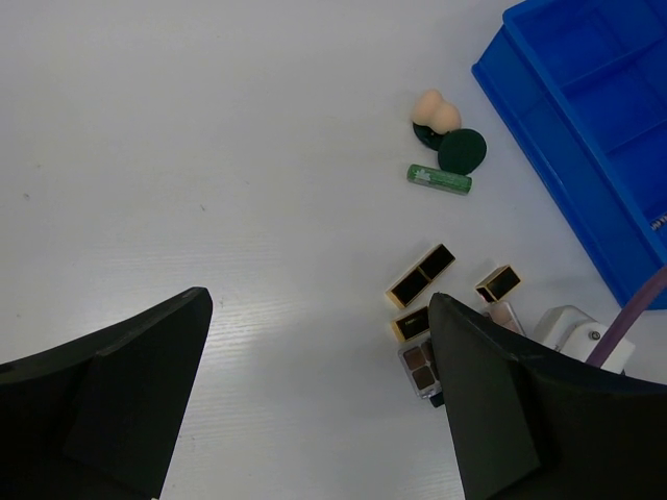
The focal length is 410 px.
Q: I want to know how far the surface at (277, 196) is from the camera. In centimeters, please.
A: The depth is 42.7 centimeters.
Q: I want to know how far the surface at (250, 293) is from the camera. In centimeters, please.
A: The depth is 40.4 centimeters.
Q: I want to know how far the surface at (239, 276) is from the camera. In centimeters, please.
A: The depth is 40.6 centimeters.
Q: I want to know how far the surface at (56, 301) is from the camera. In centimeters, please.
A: The depth is 38.1 centimeters.
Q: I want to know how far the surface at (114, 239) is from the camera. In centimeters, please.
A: The depth is 39.9 centimeters.
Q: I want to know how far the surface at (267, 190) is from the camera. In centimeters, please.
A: The depth is 42.7 centimeters.
